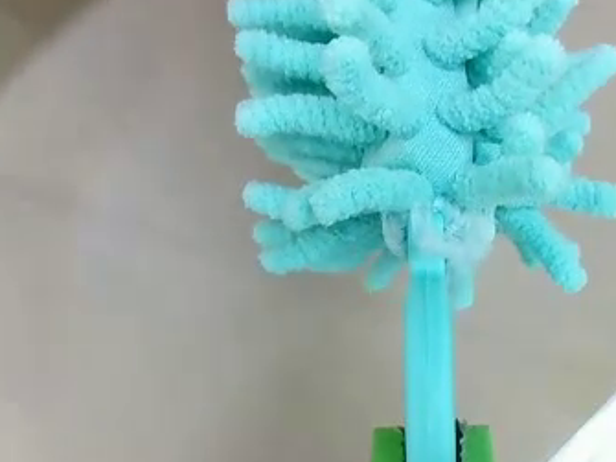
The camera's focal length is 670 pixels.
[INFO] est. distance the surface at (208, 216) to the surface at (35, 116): 12.1 cm
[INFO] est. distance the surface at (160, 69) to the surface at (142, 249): 10.4 cm
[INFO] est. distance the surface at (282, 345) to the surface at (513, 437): 14.8 cm
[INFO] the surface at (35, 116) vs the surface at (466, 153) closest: the surface at (466, 153)
